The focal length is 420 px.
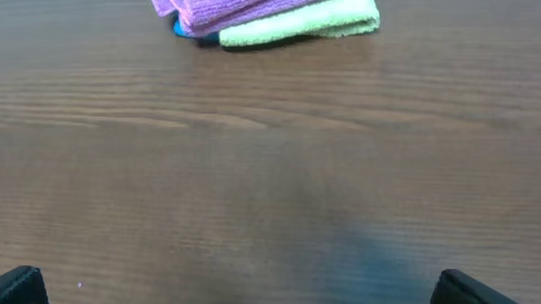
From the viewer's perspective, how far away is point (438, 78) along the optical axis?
13.96 inches

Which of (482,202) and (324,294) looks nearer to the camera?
(324,294)

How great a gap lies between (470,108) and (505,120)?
0.03 m

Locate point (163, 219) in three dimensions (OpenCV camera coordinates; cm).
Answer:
(-7.0, 4.4, 26.9)

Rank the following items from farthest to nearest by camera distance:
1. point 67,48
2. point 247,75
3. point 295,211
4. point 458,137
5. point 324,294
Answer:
point 67,48 → point 247,75 → point 458,137 → point 295,211 → point 324,294

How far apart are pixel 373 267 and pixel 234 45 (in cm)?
24.6

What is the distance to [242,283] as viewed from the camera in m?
0.24

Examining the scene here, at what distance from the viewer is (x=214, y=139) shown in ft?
1.04

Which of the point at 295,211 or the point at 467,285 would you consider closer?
the point at 467,285

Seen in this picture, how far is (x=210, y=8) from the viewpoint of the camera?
344 millimetres

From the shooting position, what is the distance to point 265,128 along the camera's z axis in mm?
322

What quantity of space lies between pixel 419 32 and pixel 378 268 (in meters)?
0.25

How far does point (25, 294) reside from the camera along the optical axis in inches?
3.33

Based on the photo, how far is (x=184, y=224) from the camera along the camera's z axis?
267 millimetres

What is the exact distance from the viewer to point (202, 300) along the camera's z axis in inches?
9.14

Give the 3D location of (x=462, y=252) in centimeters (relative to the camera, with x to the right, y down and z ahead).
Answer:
(10.8, 5.7, 24.9)

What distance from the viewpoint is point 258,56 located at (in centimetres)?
38.6

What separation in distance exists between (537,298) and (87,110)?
0.33 metres

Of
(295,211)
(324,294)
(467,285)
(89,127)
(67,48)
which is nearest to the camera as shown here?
(467,285)

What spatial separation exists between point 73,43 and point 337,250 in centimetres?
34.2

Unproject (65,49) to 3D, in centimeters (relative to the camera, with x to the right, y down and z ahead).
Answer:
(-21.1, -10.5, 41.2)

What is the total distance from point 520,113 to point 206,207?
0.24 meters
